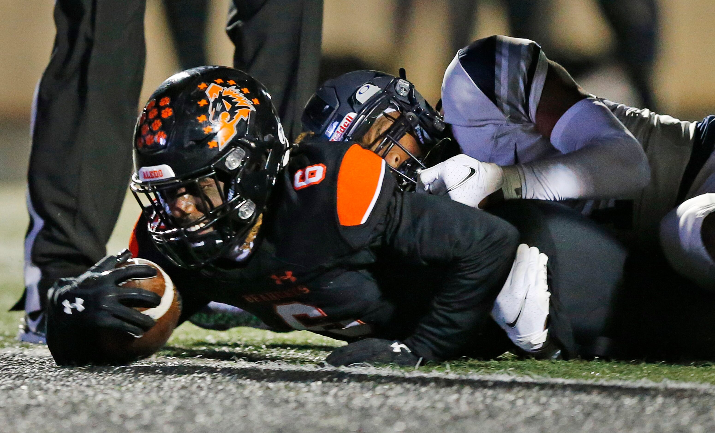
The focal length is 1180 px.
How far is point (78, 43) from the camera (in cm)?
244.5
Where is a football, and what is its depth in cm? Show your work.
Location: (159, 313)
Endpoints: (121, 362), (168, 275)
Span in pixels = sqrt((168 - 121)**2 + (362 - 275)**2) = 99 px
Physical span ~ 15.3 cm
Depth = focal length * physical span / span in pixels = 1180 * 15.3 / 99 = 182.4 cm
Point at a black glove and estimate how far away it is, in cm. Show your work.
Location: (103, 298)
Endpoints: (49, 303), (160, 296)
Span in pixels = sqrt((160 - 49)**2 + (303 - 296)**2) = 111 px
Physical span ~ 17.0 cm
Depth = focal length * physical span / span in pixels = 1180 * 17.0 / 111 = 180.7 cm
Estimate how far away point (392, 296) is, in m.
1.93
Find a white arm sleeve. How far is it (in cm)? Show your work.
Location: (584, 159)
Endpoints: (505, 185), (638, 143)
Span in pixels = sqrt((638 - 505)**2 + (185 - 143)**2) = 139 px
Physical span ~ 23.4 cm
Depth = focal length * physical span / span in pixels = 1180 * 23.4 / 139 = 198.6 cm
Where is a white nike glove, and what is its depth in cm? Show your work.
Location: (524, 299)
Endpoints: (521, 348), (527, 245)
Span in pixels = sqrt((527 - 521)**2 + (348 - 245)**2) = 103 px
Physical span ~ 16.3 cm
Depth = focal length * physical span / span in pixels = 1180 * 16.3 / 103 = 186.7 cm
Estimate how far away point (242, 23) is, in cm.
261.9
